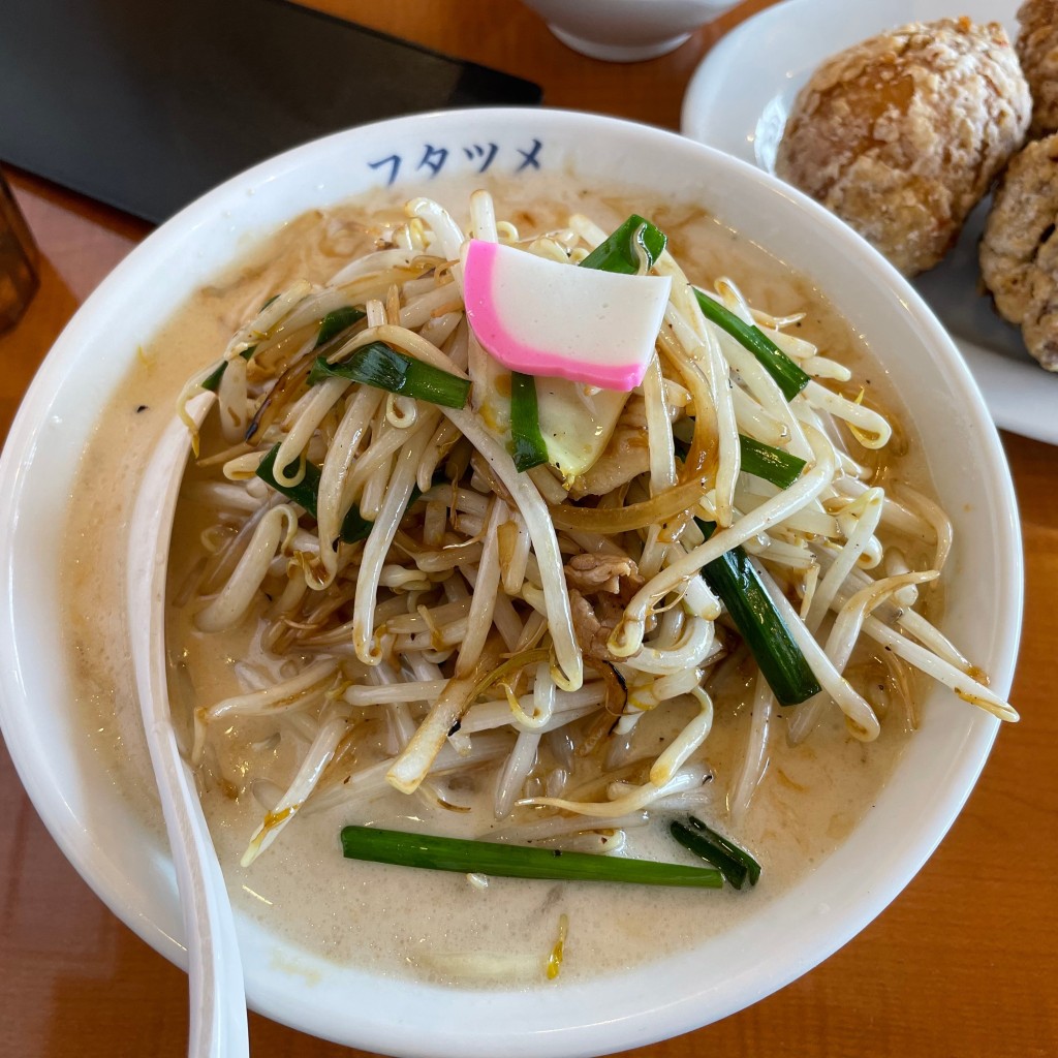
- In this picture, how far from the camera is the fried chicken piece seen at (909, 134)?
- 11.1 inches
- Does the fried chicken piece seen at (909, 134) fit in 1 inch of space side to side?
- No
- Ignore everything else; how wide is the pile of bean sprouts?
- 5.6 inches
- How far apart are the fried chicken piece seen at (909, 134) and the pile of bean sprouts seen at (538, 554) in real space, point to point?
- 6.1 inches
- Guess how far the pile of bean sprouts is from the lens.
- 8.2 inches
